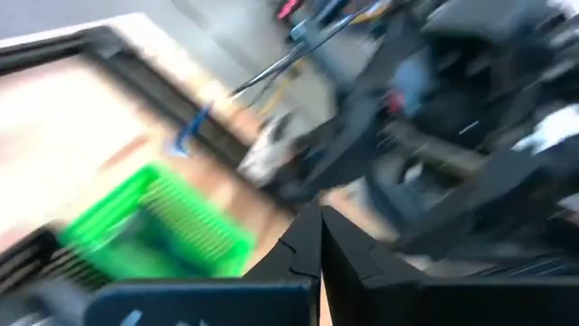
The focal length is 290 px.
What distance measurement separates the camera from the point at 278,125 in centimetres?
60.0

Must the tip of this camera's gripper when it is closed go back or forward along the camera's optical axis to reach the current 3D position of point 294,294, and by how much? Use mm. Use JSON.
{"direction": "back", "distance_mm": 75}

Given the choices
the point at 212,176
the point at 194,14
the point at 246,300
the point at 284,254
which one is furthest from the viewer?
the point at 194,14

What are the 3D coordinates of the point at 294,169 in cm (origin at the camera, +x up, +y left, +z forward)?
(-0.6, -0.4, 46.3)

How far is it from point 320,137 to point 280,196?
0.449 ft

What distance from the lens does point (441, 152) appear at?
0.184 m

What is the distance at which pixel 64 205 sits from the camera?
0.956 ft

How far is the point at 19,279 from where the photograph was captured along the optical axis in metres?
0.229

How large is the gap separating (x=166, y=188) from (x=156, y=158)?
8.3cm

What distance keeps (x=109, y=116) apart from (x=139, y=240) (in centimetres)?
18.0

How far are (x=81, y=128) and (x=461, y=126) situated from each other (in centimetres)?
39.8

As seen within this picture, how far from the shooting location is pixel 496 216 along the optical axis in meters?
0.140

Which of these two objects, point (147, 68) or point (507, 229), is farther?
point (147, 68)

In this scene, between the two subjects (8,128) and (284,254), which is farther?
(8,128)

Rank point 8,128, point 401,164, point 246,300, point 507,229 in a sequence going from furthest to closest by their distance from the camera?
point 8,128 → point 401,164 → point 507,229 → point 246,300

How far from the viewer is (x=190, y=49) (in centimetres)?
217.4

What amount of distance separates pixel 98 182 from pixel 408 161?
32.4 centimetres

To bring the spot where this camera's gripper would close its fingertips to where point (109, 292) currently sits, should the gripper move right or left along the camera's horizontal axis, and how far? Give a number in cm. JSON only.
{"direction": "left", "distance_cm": 3.2}

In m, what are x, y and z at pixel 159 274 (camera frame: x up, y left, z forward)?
(-0.116, 0.142, 0.312)

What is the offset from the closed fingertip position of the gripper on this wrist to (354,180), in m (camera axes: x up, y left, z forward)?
(0.009, -0.034, 0.099)

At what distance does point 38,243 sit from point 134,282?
265 mm

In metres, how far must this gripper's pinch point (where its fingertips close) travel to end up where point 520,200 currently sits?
0.101

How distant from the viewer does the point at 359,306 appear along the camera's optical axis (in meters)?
0.061

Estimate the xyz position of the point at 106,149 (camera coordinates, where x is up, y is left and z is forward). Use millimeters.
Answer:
(20, 226, 354)

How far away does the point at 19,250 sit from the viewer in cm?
21.2

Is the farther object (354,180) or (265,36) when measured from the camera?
(265,36)

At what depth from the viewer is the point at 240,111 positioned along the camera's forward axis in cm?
59.5
